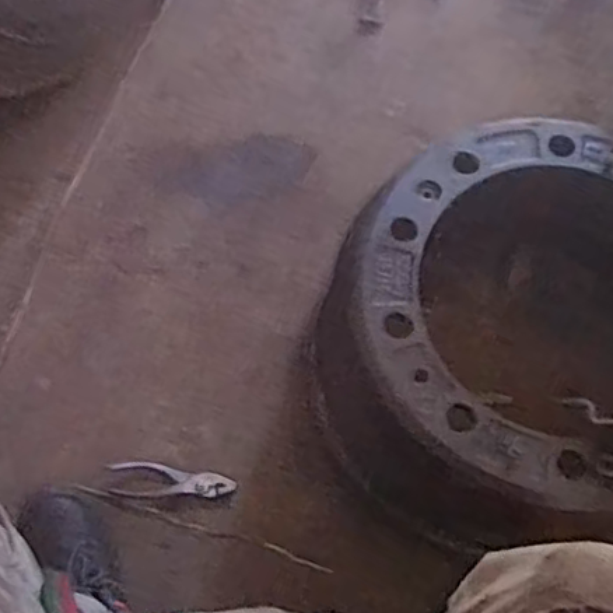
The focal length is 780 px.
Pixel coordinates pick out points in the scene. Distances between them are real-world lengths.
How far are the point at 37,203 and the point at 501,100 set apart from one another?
671 millimetres

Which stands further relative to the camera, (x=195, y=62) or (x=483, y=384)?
(x=195, y=62)

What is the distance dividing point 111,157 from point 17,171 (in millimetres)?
130

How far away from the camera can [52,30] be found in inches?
37.23

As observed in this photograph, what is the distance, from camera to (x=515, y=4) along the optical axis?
122.0 cm

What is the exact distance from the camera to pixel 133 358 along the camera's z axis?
39.34 inches

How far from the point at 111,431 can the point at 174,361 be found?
11.8 cm

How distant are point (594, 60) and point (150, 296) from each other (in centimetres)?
70.5

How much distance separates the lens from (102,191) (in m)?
1.09

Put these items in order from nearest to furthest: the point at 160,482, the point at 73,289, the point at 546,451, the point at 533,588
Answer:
the point at 533,588 → the point at 546,451 → the point at 160,482 → the point at 73,289

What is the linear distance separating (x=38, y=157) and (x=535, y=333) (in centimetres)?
70.4

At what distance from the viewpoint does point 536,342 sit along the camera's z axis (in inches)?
37.93

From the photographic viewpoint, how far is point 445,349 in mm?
1042

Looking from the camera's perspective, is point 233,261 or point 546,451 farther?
point 233,261

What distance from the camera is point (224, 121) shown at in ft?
3.74

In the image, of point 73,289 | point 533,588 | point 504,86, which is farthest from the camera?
point 504,86

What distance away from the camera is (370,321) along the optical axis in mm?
752

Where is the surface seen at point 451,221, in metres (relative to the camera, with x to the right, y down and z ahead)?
(0.186, -0.109, 1.026)

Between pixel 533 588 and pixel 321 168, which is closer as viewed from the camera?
pixel 533 588

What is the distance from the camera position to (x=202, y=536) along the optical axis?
0.91 m

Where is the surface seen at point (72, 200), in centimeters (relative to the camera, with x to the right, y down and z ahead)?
(-32.5, -14.5, 107.2)

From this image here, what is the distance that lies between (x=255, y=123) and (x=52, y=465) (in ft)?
1.82

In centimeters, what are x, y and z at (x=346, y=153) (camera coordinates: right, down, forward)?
(5.4, -21.2, 109.8)
